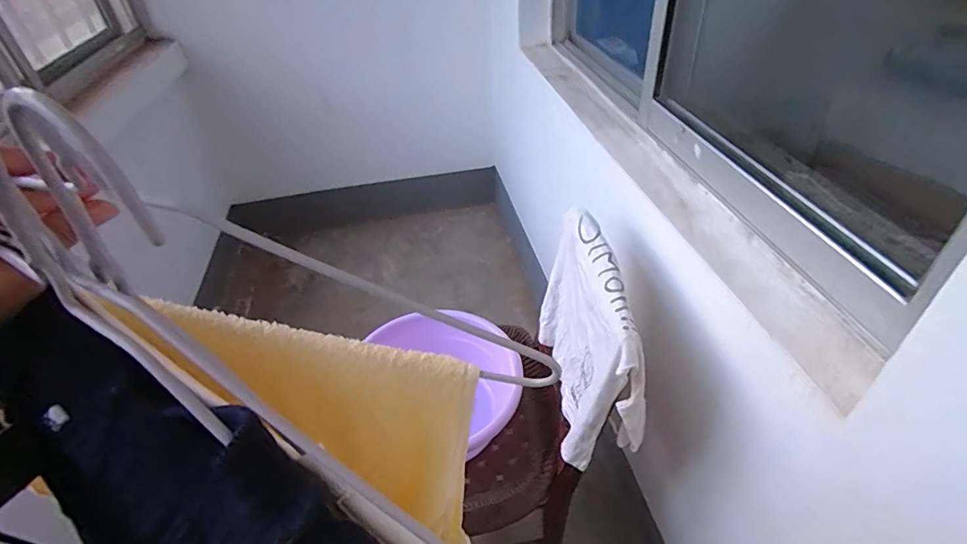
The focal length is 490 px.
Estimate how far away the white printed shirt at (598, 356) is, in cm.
90.7
